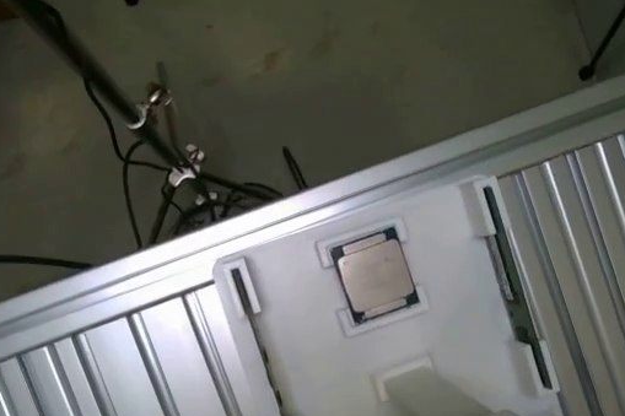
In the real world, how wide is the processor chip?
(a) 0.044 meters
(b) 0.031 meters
(a)
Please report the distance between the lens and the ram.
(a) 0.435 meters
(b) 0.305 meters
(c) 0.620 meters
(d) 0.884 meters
(b)
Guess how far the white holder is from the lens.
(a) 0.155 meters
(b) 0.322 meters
(b)
